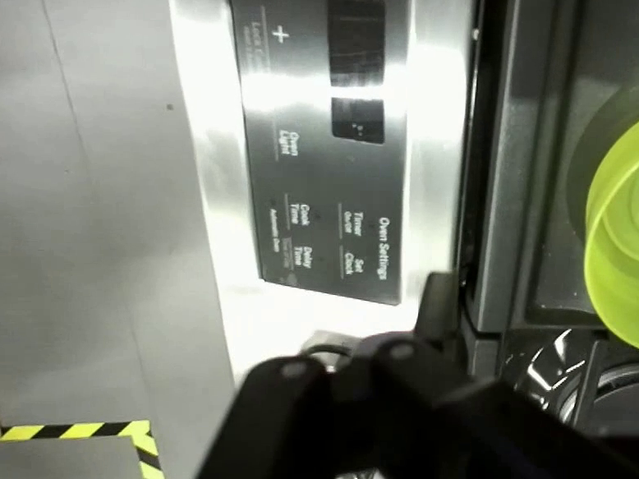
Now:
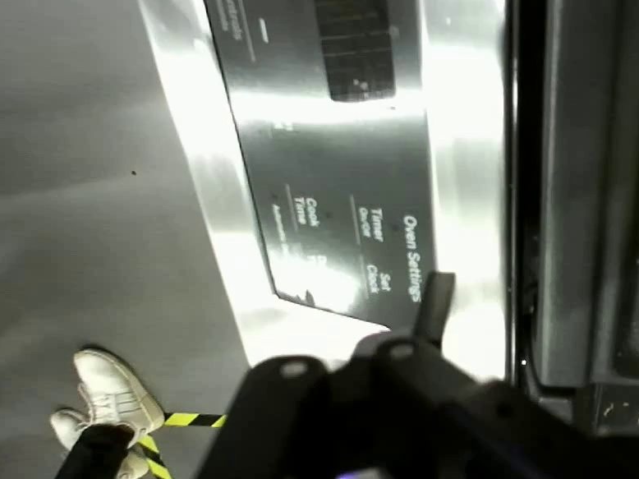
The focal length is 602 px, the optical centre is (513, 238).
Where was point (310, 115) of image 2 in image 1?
[314, 145]
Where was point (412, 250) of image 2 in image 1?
[383, 241]
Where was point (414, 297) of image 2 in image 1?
[381, 277]
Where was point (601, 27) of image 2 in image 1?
[531, 108]
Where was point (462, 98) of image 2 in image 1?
[429, 139]
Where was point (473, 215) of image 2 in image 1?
[430, 217]
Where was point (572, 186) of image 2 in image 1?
[508, 200]
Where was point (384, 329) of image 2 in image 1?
[352, 301]
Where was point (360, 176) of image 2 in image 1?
[348, 188]
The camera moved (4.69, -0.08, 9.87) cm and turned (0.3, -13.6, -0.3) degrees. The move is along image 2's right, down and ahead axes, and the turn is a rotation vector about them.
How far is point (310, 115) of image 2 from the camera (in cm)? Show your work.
Match in image 1: (314, 145)
Lens distortion: small
With the camera's turn undone = (314, 145) rotated by (-0.3, 13.6, 0.3) degrees = (464, 152)
Disparity in x = 464 − 310 = 154 px
Pixels from centre = 464 − 513 = -49 px
Depth = (focal length × move right − pixels from centre × move ahead) ÷ disparity = (602 × 4.69 − (-49) × 9.87) ÷ 154 = (2823.38 − (-483.63)) ÷ 154 = 3307.01 ÷ 154 = 21.5 cm
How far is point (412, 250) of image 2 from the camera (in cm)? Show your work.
Match in image 1: (383, 241)
Lens distortion: small
With the camera's turn undone = (383, 241) rotated by (-0.3, 13.6, 0.3) degrees = (528, 244)
Disparity in x = 528 − 412 = 116 px
Pixels from centre = 528 − 513 = 15 px
Depth = (focal length × move right − pixels from centre × move ahead) ÷ disparity = (602 × 4.69 − 15 × 9.87) ÷ 116 = (2823.38 − 148.05) ÷ 116 = 2675.33 ÷ 116 = 23.1 cm
